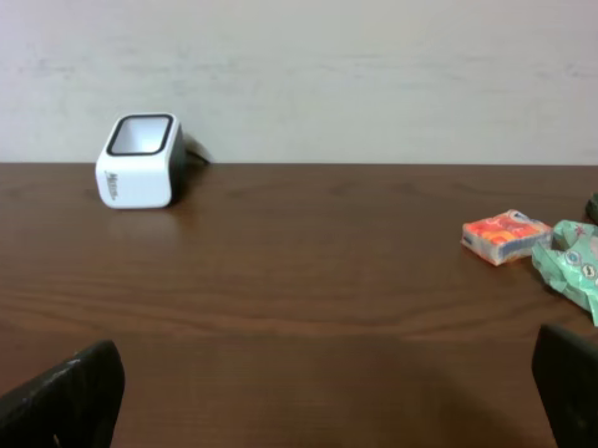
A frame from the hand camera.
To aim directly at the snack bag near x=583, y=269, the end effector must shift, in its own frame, down.
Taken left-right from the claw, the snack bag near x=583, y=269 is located 224 mm right.
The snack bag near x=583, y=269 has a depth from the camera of 340 mm.
